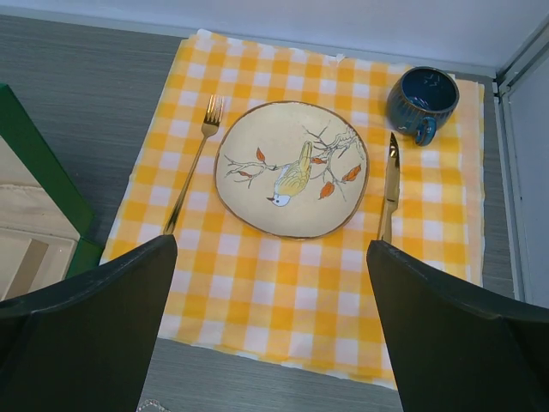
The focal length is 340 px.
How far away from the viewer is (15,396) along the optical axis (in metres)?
0.064

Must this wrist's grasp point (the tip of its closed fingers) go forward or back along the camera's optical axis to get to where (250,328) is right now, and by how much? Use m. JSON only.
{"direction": "forward", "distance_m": 0.226}

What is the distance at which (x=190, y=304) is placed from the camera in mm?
387

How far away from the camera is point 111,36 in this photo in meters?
0.542

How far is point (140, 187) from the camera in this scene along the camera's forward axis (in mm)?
440

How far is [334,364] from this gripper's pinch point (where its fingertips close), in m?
0.268

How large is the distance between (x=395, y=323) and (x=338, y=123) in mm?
384

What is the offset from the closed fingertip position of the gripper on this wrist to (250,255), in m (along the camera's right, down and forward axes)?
(-0.028, 0.042, 0.260)

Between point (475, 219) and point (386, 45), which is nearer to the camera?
point (475, 219)

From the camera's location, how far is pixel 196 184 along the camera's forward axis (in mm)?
444

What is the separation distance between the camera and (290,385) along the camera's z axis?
1.189 ft

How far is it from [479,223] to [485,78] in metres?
0.261

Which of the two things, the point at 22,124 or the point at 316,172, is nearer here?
the point at 22,124

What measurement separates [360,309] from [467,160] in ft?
0.857

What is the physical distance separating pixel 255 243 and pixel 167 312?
128 millimetres

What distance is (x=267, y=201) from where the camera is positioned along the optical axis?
429 mm

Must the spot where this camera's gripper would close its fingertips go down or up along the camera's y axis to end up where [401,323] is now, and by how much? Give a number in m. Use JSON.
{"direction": "down", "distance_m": 0.021}

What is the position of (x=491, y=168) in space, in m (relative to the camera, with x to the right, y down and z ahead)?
(0.304, -0.052, 0.470)

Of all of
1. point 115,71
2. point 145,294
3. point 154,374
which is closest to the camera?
point 145,294

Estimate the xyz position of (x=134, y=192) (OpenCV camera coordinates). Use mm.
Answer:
(-185, -17, 437)

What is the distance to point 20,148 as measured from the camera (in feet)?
0.866

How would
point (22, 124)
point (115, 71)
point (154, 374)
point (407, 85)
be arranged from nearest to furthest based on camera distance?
point (22, 124)
point (154, 374)
point (407, 85)
point (115, 71)

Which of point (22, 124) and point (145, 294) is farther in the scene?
point (22, 124)

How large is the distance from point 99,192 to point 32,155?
0.554 ft

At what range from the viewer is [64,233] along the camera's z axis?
0.360 m

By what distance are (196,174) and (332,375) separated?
29.5 cm

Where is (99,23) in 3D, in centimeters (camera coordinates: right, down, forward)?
(-29.5, -30.3, 55.4)
